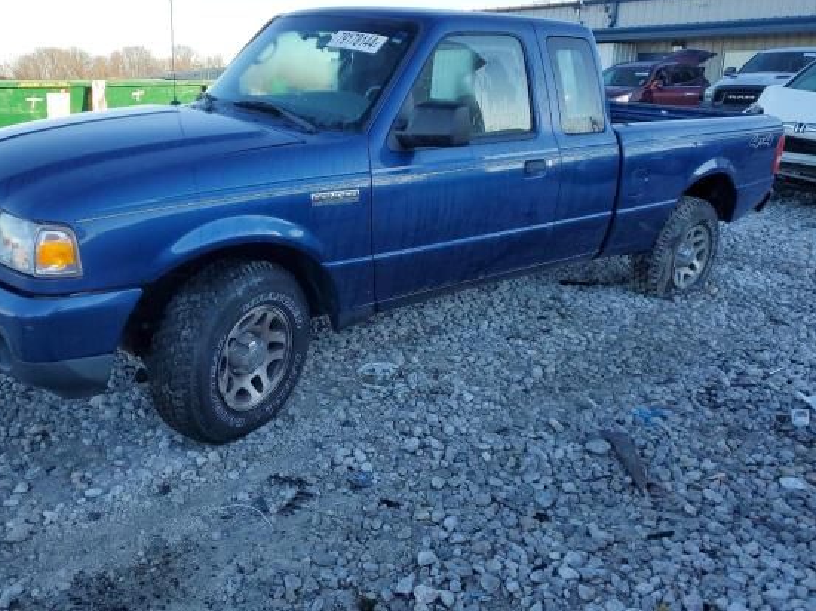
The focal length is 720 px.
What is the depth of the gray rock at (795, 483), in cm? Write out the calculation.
Endpoints: (779, 483), (807, 484)
Real size: about 12.4 cm
Size in the image = sqrt((807 - 779)^2 + (484 - 483)^2) = 28 px
Distance = focal length * real size / size in the image = 720 * 12.4 / 28 = 318.9 cm
